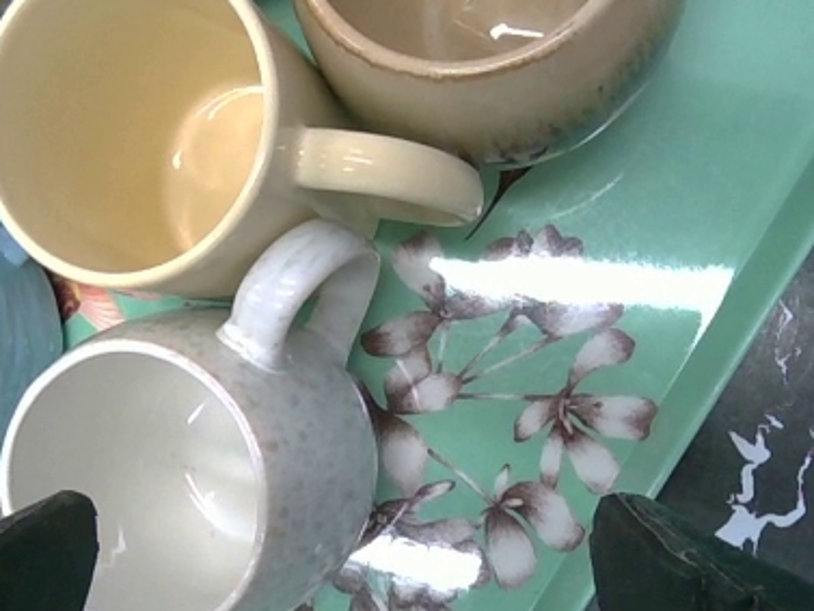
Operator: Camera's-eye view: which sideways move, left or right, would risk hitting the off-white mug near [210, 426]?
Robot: Left
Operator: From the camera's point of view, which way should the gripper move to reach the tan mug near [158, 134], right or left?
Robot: Left
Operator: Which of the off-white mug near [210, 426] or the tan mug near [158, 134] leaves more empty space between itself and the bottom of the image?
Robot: The tan mug
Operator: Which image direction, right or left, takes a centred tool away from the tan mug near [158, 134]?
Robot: Right
